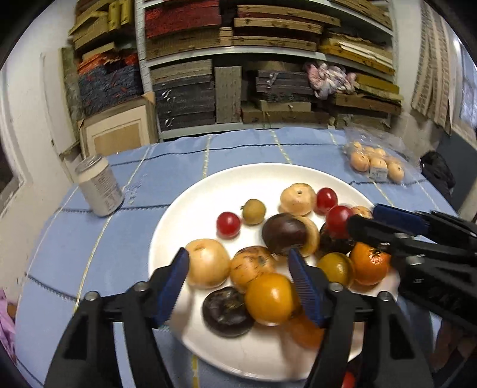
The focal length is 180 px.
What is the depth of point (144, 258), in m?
0.189
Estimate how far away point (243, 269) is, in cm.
13.7
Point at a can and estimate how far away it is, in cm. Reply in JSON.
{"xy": [100, 187], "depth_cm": 21.5}
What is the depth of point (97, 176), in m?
0.206
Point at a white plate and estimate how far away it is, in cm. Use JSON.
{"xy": [264, 353], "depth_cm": 10.5}
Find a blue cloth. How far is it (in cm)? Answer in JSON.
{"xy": [153, 174], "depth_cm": 32.6}
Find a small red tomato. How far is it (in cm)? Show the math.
Position in the image: (227, 224)
Endpoints: (228, 212), (228, 238)
Size in pixels = 238 - 212 = 26 px
Actual size ~ 2.8 cm
Distance = focal length * actual size / size in pixels = 180 * 2.8 / 26 = 19.4 cm
